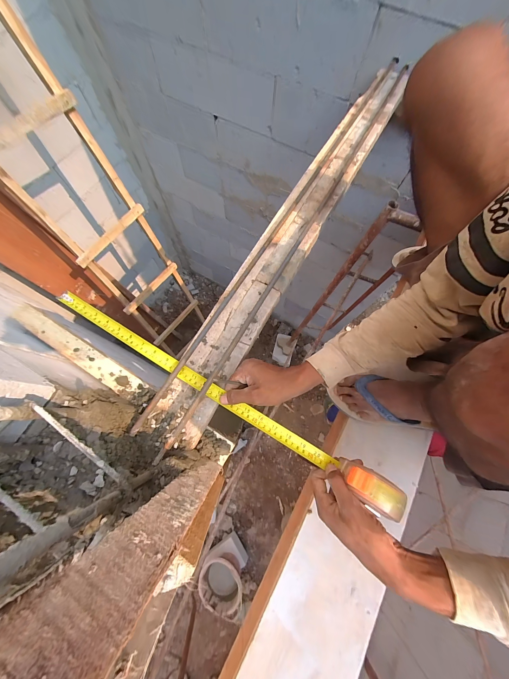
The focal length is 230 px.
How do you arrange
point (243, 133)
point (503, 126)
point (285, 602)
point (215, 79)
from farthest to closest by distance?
point (243, 133) > point (215, 79) > point (285, 602) > point (503, 126)

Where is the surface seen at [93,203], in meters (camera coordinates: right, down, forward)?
(-1.053, -0.892, 1.492)

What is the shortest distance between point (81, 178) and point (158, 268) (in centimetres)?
81.1

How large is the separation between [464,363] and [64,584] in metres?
0.25

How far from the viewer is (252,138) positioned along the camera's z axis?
1.03 meters

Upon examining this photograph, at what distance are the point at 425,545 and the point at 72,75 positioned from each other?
2921mm

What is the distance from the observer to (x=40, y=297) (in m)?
1.42

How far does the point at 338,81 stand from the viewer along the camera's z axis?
71.5 cm

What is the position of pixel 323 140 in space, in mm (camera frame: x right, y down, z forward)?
(279, -807, 926)

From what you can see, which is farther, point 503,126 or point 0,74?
point 0,74

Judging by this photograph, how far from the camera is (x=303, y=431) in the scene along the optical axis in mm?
2174

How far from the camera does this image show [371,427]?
0.49 meters

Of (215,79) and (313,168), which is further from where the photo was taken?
(215,79)

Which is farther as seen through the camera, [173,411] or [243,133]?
[243,133]

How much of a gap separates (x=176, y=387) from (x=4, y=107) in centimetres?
146.2

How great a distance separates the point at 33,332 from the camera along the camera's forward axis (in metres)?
0.44

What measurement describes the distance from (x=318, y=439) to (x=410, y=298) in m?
2.09

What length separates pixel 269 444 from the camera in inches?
81.07

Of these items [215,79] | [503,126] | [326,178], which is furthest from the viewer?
[215,79]

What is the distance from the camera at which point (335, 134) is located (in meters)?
0.56

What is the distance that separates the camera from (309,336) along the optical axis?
2479 millimetres

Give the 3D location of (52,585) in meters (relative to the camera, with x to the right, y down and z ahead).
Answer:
(-0.078, 0.095, 0.088)

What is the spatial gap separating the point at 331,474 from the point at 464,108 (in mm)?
510
